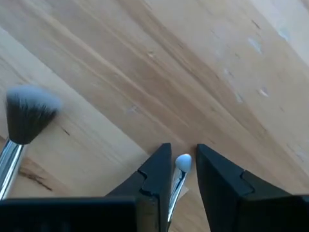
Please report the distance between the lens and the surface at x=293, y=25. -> Approx. 96 millimeters
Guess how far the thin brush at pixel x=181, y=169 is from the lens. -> Approx. 111 millimeters
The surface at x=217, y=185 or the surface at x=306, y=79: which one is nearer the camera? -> The surface at x=217, y=185
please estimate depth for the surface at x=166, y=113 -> Approx. 107 millimeters
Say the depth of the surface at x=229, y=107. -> Approx. 105 millimeters
